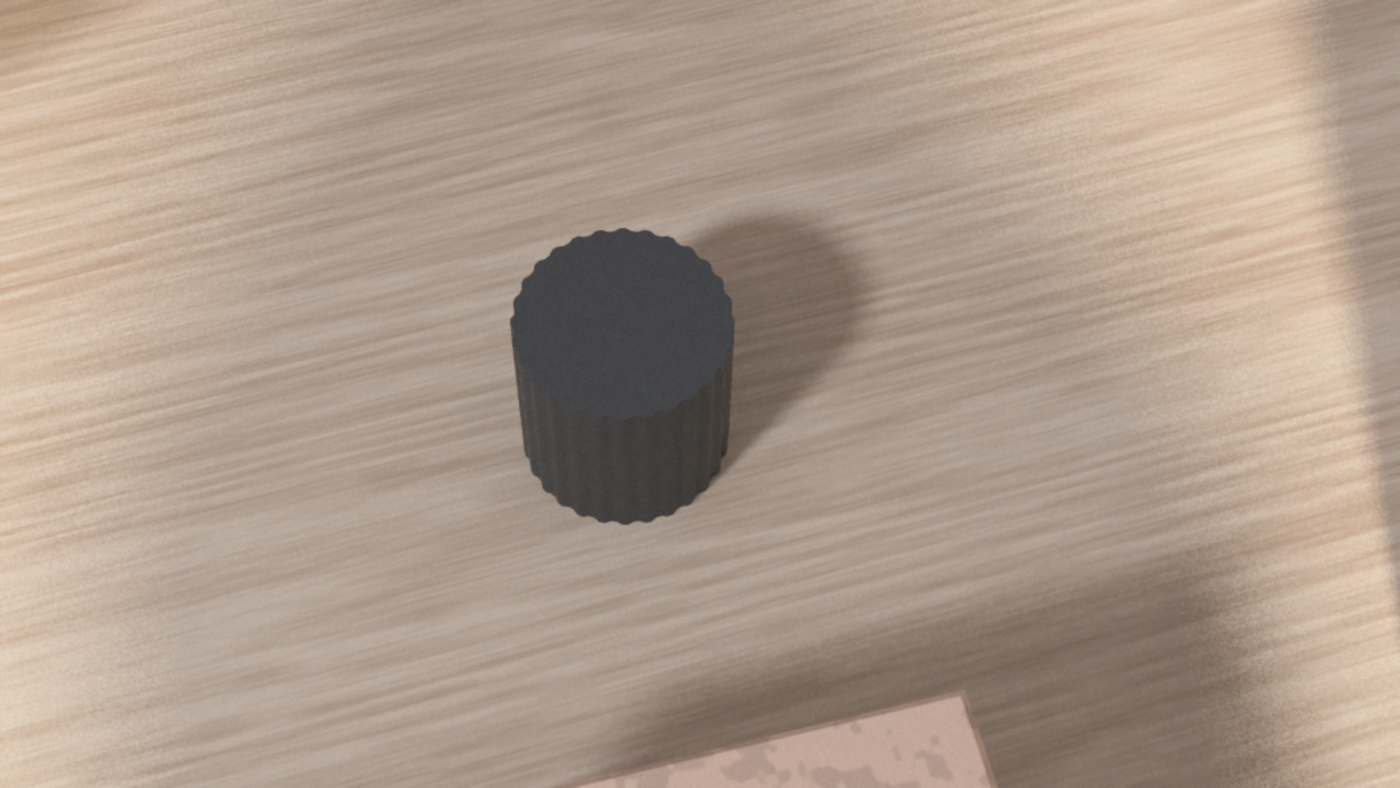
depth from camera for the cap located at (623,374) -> Approximately 26.2 centimeters
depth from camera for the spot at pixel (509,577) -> Approximately 28.0 centimeters
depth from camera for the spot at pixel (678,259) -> Approximately 27.0 centimeters
